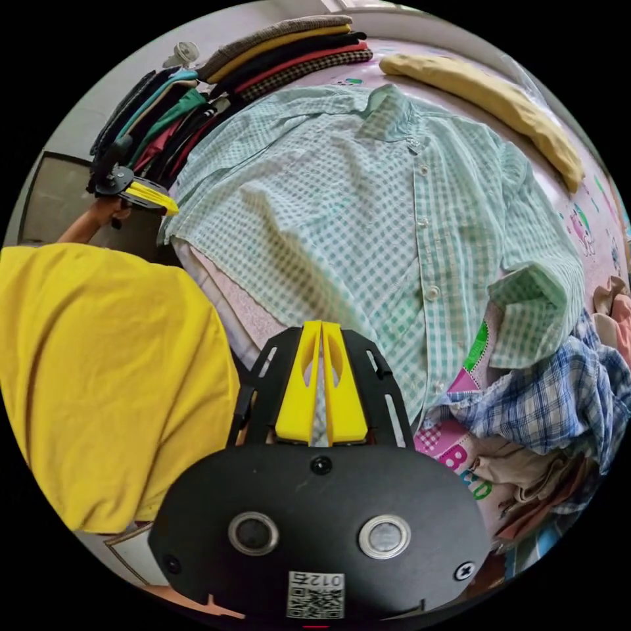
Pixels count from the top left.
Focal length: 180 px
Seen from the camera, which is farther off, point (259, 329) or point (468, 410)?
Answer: My answer is point (259, 329).
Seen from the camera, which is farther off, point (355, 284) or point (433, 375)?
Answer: My answer is point (355, 284).
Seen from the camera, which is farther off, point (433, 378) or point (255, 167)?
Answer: My answer is point (255, 167).
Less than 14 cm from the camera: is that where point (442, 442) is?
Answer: No
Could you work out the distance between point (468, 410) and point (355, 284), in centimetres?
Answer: It comes to 20.6 cm.
